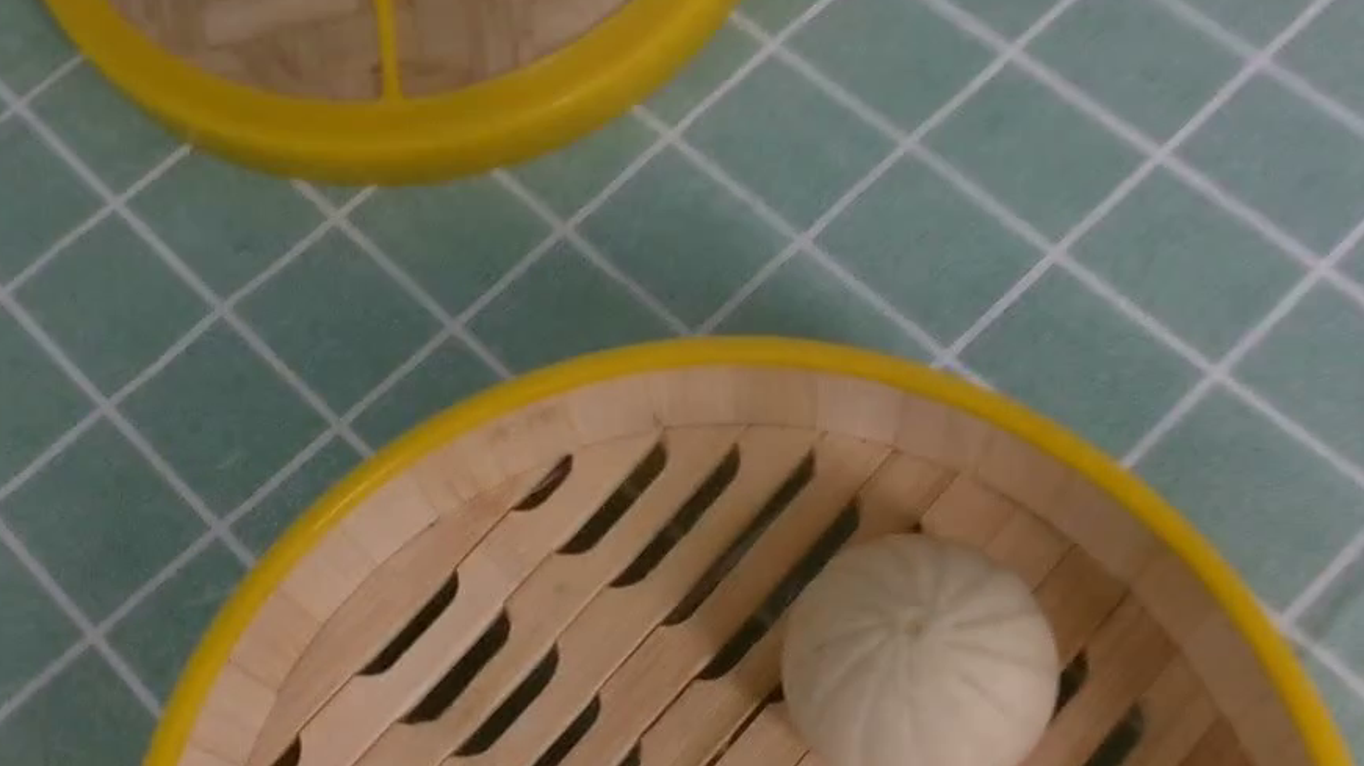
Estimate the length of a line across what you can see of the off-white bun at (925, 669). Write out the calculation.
True span ≈ 5.1 cm
Edge pixels: (785, 645), (1055, 692)
Apparent span = √((1055 - 785)² + (692 - 645)²) = 274 px
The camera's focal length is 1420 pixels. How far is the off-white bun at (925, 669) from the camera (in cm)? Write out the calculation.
Distance = focal length · true span / apparent span = 1420 · 5.1 / 274 = 26.4 cm
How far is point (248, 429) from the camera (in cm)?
36.8
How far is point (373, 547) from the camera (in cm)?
30.7
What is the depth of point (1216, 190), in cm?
36.1
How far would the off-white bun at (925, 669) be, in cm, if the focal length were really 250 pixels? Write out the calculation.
Distance = focal length · true span / apparent span = 250 · 5.1 / 274 = 4.7 cm
